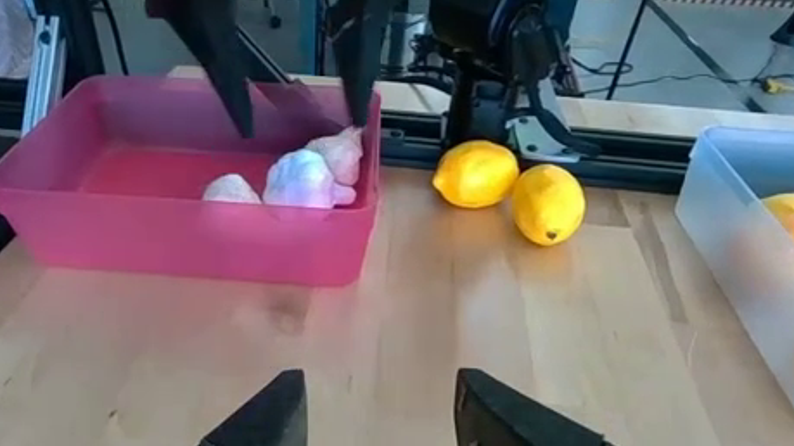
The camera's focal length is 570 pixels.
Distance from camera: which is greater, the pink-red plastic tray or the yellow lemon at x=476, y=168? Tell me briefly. The more distant is the pink-red plastic tray.
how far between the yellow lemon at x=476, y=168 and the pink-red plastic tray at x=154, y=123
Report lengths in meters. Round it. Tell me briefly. Roughly 0.29 metres.
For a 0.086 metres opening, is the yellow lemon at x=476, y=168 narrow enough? Yes.
